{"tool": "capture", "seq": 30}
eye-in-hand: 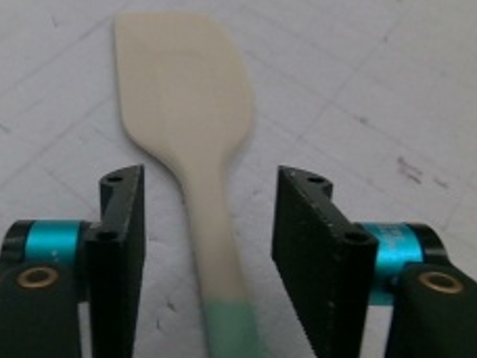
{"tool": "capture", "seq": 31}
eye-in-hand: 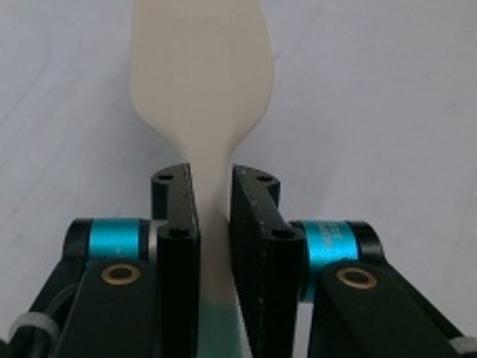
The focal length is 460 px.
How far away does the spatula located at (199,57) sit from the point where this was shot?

124 mm.

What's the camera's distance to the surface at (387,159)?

161 mm.

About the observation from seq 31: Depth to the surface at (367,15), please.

197 mm.

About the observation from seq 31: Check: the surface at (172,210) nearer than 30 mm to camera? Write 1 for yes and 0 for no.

0

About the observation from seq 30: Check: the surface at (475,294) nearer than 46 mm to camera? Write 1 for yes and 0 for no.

0

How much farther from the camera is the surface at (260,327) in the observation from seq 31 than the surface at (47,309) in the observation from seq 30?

20 mm.

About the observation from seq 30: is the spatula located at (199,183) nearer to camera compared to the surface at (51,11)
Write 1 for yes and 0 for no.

1

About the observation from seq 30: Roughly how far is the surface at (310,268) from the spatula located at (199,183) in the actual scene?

55 mm.

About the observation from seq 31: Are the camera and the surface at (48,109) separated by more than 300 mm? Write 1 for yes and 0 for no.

0

